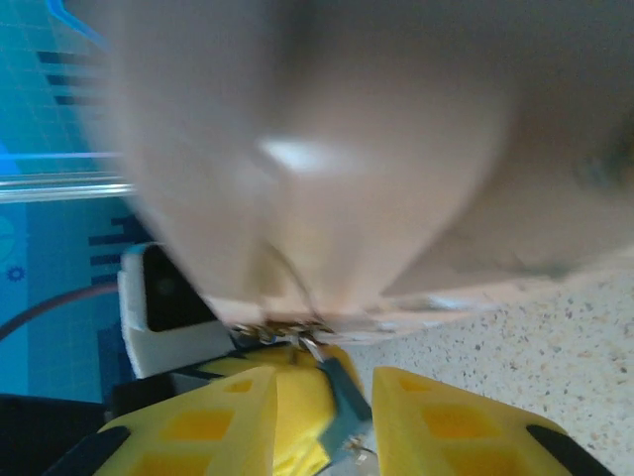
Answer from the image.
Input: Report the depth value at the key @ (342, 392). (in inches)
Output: Close to 4.7in.
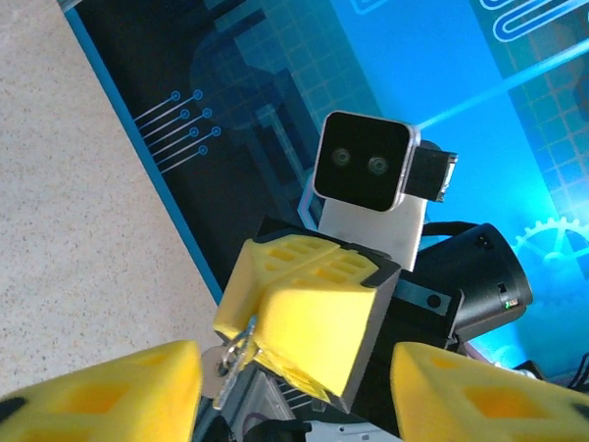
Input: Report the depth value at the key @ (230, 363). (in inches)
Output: Close to 4.3in.
